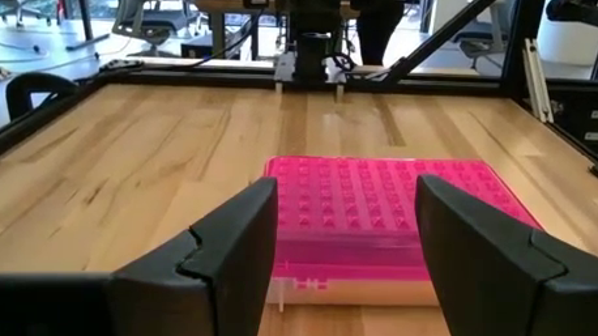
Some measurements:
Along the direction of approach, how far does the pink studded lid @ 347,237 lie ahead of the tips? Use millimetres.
~143 millimeters
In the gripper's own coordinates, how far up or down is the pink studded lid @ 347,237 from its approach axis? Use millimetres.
down 112 millimeters
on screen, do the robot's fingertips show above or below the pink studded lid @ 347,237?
above
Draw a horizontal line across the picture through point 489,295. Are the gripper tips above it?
yes
